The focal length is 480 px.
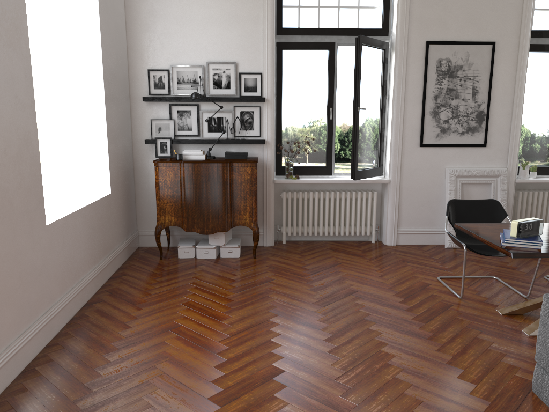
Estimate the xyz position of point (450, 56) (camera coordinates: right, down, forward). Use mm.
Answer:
(2240, -2038, 6046)

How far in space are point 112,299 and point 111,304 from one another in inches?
5.5

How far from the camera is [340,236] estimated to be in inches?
269

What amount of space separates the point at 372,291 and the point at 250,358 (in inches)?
70.1

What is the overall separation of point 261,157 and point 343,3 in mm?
2260

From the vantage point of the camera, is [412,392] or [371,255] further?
[371,255]

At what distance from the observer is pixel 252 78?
599cm

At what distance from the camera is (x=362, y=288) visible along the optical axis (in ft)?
15.8

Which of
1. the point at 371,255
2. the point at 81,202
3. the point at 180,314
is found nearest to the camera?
the point at 180,314

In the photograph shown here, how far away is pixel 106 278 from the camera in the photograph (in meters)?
5.04

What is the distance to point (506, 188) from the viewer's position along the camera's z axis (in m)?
6.35

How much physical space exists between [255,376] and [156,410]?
68cm

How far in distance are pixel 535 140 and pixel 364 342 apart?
462 centimetres

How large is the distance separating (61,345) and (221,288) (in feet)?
5.39

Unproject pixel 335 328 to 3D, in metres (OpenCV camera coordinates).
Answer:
(0.50, 0.92, 3.91)

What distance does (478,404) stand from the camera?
2.86m

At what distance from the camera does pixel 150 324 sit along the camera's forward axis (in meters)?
3.96

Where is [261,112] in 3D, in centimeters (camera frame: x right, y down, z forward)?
(-16, -133, 611)

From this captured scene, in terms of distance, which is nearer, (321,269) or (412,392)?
(412,392)

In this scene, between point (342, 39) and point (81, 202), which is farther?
point (342, 39)

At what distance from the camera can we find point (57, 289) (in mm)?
3824

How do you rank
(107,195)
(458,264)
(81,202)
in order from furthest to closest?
(458,264) → (107,195) → (81,202)

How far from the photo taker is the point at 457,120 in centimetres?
621
